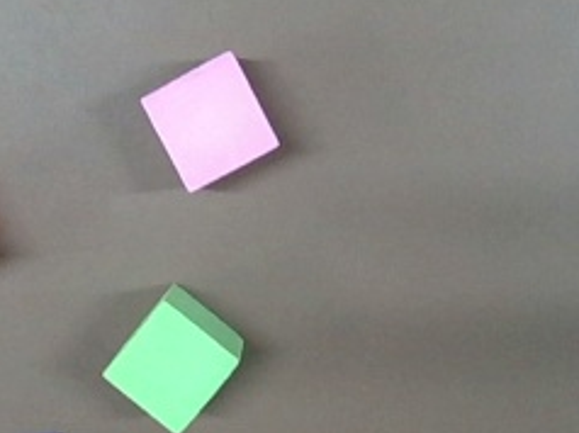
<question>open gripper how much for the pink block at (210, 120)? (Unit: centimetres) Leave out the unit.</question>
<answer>5.9</answer>
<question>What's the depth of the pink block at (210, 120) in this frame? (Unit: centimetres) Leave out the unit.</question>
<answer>54.6</answer>
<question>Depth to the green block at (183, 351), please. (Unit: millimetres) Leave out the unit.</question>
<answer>567</answer>
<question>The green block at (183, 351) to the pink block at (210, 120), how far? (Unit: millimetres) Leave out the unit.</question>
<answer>139</answer>
